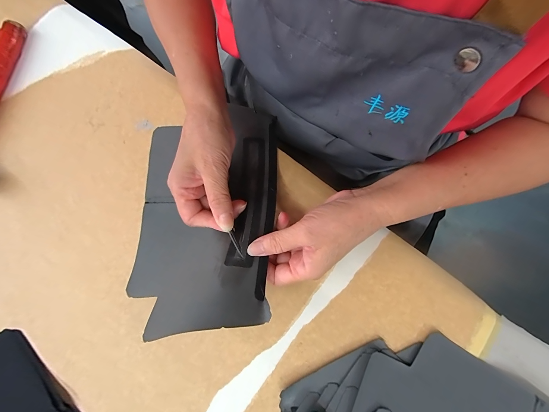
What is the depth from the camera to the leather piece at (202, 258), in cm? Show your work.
Opposite edges: (230, 104), (218, 328)
Actual size parallel to the image plane ≈ 26.2 cm
Apparent size = √((230 − 218)² + (328 − 104)²) = 224 px
Focal length ≈ 250 px
Depth = focal length × actual size / apparent size = 250 × 26.2 / 224 = 29.2 cm
